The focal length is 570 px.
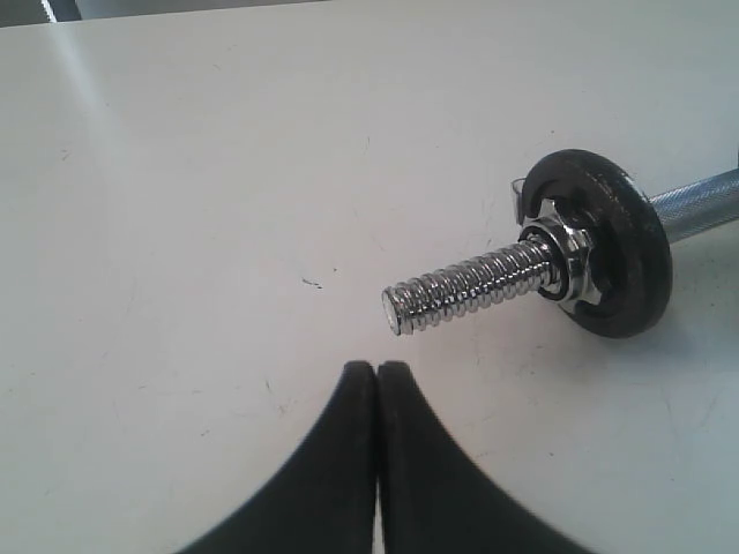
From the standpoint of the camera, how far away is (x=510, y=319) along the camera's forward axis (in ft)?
0.945

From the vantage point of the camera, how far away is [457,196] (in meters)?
0.369

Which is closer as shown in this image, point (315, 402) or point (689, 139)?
point (315, 402)

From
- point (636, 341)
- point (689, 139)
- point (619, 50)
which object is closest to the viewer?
point (636, 341)

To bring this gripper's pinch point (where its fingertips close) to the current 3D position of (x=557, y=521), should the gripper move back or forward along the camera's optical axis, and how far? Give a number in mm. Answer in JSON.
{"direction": "forward", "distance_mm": 92}

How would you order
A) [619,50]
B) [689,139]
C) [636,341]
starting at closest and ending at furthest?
[636,341] → [689,139] → [619,50]

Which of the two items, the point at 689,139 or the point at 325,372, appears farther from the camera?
the point at 689,139

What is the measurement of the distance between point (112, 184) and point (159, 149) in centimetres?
5.0

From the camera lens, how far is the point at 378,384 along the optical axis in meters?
0.103

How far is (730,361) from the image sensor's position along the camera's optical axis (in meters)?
0.262

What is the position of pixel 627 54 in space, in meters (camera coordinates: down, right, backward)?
(-0.180, 0.237, -0.524)

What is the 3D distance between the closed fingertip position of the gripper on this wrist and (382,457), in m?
0.028

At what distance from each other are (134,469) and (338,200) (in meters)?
0.200

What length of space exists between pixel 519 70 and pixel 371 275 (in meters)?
0.291

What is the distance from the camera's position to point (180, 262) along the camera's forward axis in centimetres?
33.2

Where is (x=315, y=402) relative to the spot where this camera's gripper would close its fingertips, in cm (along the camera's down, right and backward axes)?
(3.6, -2.5, -13.5)

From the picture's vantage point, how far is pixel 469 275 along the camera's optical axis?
0.239 meters

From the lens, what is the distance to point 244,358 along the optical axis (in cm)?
27.5

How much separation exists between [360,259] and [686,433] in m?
0.177

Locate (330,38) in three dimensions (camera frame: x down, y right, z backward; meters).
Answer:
(-0.220, -0.038, -0.591)

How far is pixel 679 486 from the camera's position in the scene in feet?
0.720

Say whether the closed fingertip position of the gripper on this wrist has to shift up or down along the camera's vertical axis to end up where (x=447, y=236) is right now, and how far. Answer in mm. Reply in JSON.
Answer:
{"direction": "up", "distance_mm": 41}

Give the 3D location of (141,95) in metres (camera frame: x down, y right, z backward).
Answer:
(-0.139, -0.201, -0.510)

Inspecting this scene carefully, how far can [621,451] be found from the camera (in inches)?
9.11

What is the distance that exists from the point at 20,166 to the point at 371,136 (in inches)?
10.22

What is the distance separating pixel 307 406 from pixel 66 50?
53.5 centimetres
